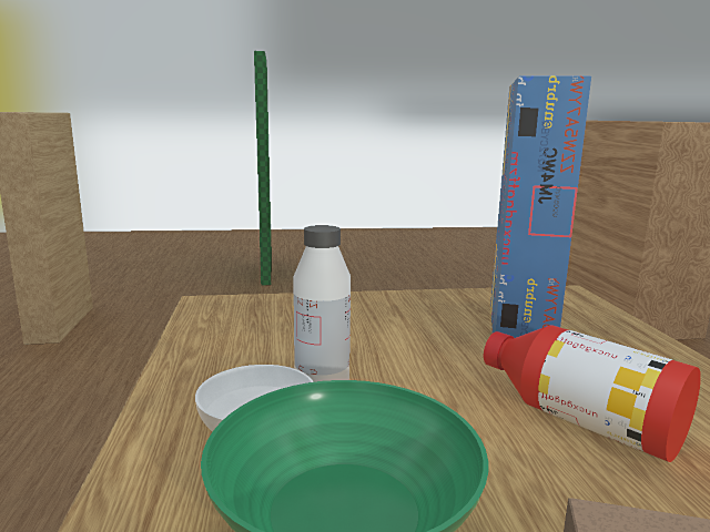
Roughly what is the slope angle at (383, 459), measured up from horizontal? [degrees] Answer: 41
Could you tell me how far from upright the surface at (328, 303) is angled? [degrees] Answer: 1
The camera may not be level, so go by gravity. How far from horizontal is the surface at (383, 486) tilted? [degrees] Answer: 0
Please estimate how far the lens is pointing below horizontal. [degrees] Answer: 15
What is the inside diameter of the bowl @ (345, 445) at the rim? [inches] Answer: 5.9
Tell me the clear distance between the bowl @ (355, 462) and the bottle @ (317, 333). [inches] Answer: 2.7
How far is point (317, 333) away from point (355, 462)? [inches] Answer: 4.6
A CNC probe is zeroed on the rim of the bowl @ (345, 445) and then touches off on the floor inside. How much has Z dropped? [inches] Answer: 1.7
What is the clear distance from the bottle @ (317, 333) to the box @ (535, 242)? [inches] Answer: 5.9
